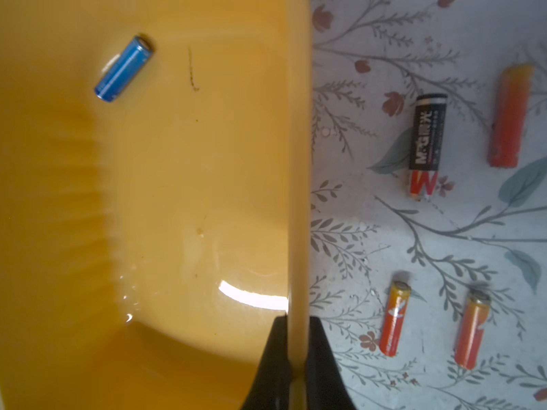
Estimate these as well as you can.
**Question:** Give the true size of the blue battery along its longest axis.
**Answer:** 0.045 metres.

